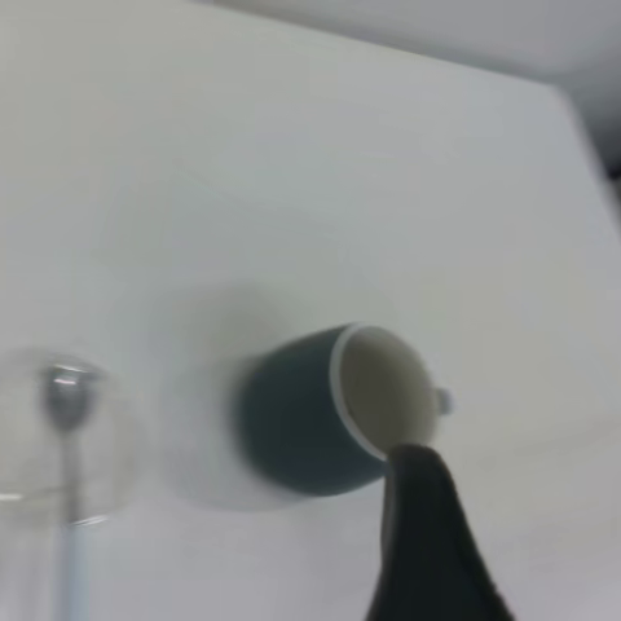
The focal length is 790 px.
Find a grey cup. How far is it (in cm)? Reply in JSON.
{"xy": [315, 413], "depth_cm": 40.8}
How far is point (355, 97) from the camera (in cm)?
65.6
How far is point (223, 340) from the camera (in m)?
0.491
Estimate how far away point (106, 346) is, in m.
0.443
